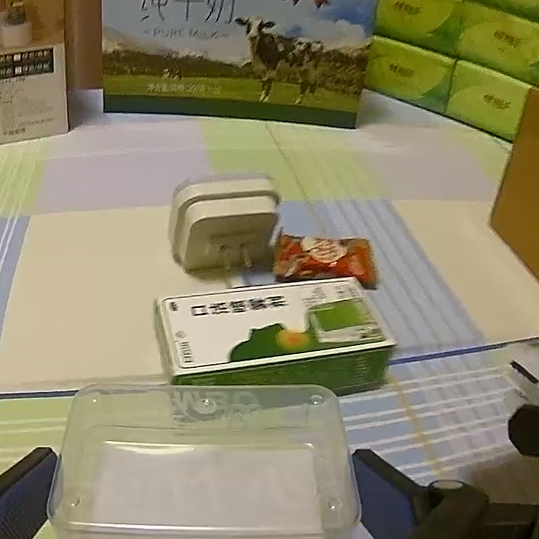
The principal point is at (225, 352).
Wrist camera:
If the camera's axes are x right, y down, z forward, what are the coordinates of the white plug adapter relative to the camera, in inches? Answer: (0.3, -2.4, 12.0)
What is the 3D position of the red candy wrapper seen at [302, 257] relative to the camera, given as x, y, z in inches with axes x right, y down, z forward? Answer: (2.4, -1.7, 13.5)
